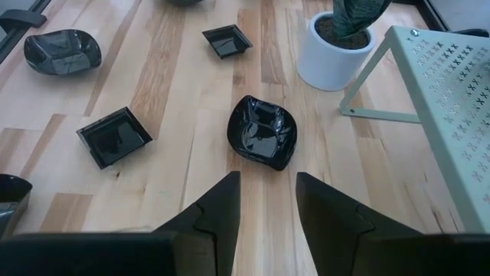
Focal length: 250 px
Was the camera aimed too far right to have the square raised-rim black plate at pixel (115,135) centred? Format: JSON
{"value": "yes"}
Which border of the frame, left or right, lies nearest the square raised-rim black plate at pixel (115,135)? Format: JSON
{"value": "left"}
